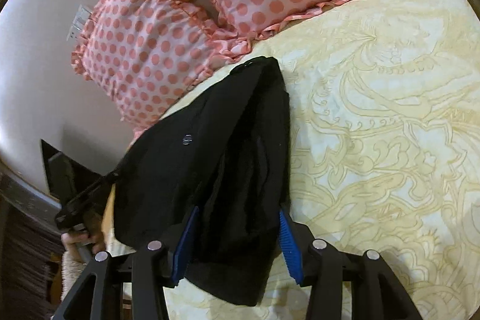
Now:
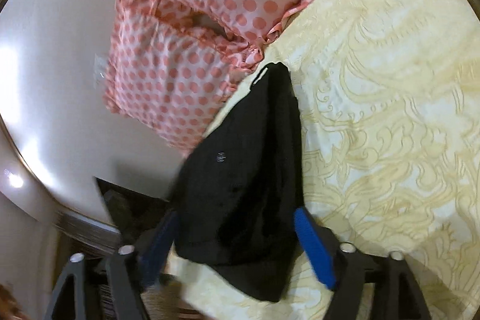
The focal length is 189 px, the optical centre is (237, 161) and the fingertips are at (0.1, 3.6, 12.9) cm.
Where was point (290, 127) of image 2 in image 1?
[282, 122]
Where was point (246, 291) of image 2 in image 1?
[210, 291]
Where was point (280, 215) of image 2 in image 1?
[264, 209]
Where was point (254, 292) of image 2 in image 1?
[220, 293]
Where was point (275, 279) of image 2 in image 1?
[248, 279]
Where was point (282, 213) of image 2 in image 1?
[266, 207]
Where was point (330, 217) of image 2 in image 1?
[320, 216]
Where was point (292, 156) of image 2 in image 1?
[284, 148]
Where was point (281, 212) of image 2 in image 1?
[265, 207]
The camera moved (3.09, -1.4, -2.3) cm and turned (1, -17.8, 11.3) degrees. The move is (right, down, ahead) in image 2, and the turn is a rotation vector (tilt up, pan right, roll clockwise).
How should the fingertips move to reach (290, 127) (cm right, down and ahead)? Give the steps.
Same point in image 1: (282, 122)
Lens distortion: small
With the camera's turn undone = (282, 122) rotated by (-1, 17.8, -11.3) degrees = (341, 105)
Shift in x = 341 - 290 = 51 px
Pixels from centre = 341 - 237 = 104 px
Depth = (focal length · move right - pixels from centre · move ahead) / shift = (189 · 3.09 - 104 · (-2.3)) / 51 = (584.01 - (-239.2)) / 51 = 823.21 / 51 = 16.1 cm
Right of the camera ≈ 4.8 cm
Down from the camera ≈ -3.0 cm
Offset = (right, down, depth) - fingertips = (4.8, -3.0, 16.1) - (0.1, 3.6, 12.9) = (4.7, -6.6, 3.2) cm
Would closing now pinch that exact spot? no
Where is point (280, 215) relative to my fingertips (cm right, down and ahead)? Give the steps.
Same point in image 1: (264, 209)
Lens distortion: small
With the camera's turn undone = (264, 209) rotated by (-1, 17.8, -11.3) degrees = (340, 205)
Shift in x = 340 - 280 = 60 px
Pixels from centre = 340 - 237 = 103 px
Depth = (focal length · move right - pixels from centre · move ahead) / shift = (189 · 3.09 - 103 · (-2.3)) / 60 = (584.01 - (-236.9)) / 60 = 820.91 / 60 = 13.7 cm
Right of the camera ≈ 3.3 cm
Down from the camera ≈ 4.1 cm
Offset = (right, down, depth) - fingertips = (3.3, 4.1, 13.7) - (0.1, 3.6, 12.9) = (3.2, 0.5, 0.8) cm
Would closing now pinch that exact spot? maybe
